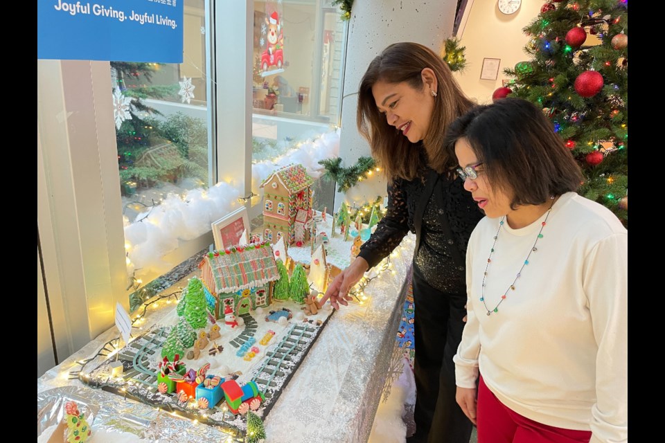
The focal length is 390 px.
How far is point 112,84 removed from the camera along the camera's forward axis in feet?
4.50

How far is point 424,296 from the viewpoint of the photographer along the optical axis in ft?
4.77

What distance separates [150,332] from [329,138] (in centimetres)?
262

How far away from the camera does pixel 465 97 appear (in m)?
1.31

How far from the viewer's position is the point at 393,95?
1.26m

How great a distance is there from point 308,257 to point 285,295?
1.33 feet

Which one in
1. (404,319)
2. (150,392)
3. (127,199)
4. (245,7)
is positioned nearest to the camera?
(150,392)

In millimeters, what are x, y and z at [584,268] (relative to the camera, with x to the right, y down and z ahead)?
(493, 93, 773)

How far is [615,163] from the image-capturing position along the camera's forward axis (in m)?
2.11

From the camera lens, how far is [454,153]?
3.76 ft

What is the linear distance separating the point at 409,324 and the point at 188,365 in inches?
60.7

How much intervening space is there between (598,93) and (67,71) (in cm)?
231

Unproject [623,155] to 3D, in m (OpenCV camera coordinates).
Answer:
(1.54, -0.35, 2.09)

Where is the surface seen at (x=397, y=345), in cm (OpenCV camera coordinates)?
(33, 64, 203)

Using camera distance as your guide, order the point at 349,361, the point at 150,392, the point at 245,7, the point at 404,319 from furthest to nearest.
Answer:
1. the point at 404,319
2. the point at 245,7
3. the point at 349,361
4. the point at 150,392

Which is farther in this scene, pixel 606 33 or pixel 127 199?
pixel 606 33

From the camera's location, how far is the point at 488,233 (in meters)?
1.05

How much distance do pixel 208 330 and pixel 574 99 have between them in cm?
206

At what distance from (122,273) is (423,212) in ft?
3.46

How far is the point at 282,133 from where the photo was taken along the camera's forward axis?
305 cm

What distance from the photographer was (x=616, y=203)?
2002 millimetres

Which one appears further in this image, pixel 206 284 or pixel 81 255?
pixel 206 284

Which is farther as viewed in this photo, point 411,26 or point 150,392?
point 411,26
